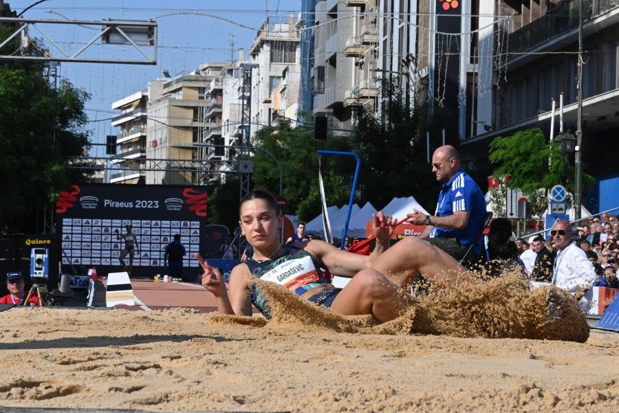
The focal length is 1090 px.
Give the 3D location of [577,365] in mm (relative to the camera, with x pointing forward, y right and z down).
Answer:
(5508, 1357, 803)

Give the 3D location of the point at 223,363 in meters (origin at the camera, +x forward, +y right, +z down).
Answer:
(4.90, -0.39, 0.71)

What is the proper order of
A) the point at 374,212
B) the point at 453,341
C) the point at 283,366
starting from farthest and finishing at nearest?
the point at 374,212
the point at 453,341
the point at 283,366

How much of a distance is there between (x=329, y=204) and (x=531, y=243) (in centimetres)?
4080

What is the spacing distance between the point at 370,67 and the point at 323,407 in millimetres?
60837

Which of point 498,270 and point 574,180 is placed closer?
point 498,270

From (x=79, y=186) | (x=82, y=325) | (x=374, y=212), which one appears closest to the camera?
(x=82, y=325)

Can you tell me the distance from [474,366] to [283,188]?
5985cm

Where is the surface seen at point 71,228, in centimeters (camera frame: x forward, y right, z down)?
(3731, -818, 77)

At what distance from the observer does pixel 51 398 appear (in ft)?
13.5

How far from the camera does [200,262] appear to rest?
7.06m

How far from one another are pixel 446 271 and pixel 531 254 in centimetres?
1047

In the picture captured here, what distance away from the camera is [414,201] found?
29.3 m

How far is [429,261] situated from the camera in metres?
6.77

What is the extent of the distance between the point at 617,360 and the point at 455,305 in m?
1.35

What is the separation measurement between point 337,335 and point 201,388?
2.35m

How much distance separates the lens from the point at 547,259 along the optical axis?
45.5ft

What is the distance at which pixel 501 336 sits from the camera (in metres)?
6.92

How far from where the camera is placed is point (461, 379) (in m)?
4.55

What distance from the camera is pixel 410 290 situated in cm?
714

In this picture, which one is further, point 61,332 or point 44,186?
point 44,186

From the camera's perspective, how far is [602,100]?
1337 inches

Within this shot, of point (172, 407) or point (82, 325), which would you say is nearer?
point (172, 407)
